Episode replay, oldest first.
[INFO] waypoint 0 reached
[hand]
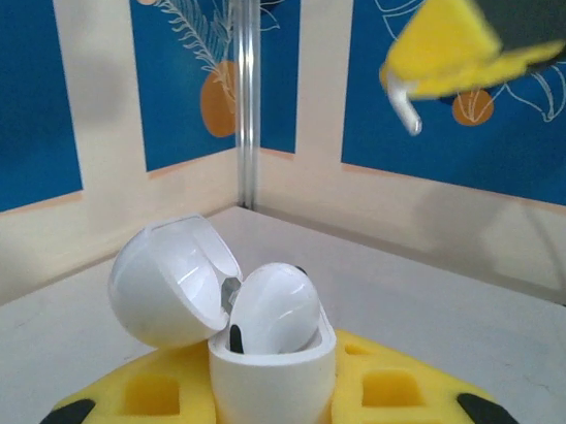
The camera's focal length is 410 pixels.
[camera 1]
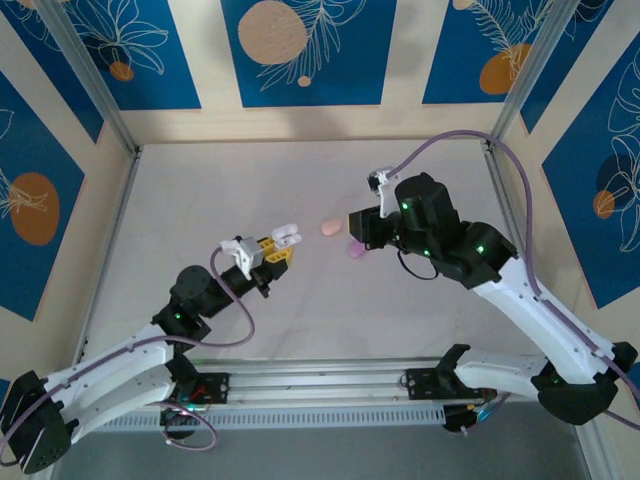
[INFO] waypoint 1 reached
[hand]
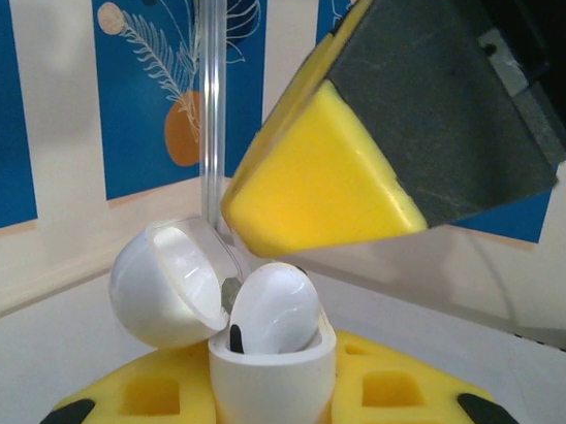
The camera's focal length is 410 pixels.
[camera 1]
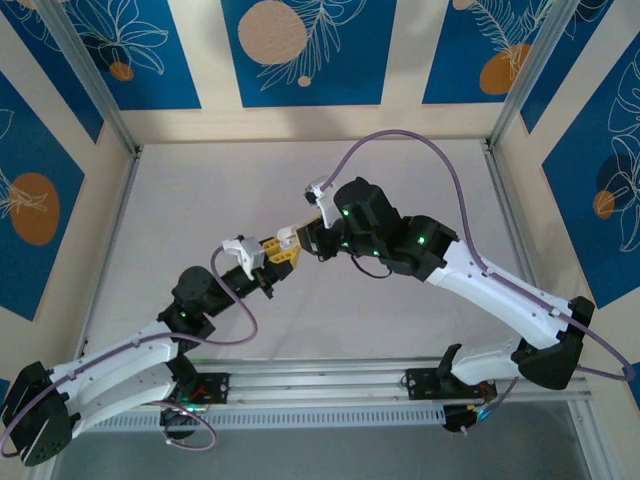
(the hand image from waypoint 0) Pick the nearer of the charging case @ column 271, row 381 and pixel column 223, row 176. The charging case @ column 271, row 381
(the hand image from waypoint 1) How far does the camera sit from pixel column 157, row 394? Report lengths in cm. About 6.8 centimetres
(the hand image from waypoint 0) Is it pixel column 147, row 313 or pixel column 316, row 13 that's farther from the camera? Pixel column 316, row 13
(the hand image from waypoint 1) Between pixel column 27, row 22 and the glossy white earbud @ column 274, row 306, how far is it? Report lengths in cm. About 65.9 centimetres
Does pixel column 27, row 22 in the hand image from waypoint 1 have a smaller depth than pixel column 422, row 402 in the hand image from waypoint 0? No
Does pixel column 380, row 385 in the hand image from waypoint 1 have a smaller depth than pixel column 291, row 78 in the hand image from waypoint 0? Yes
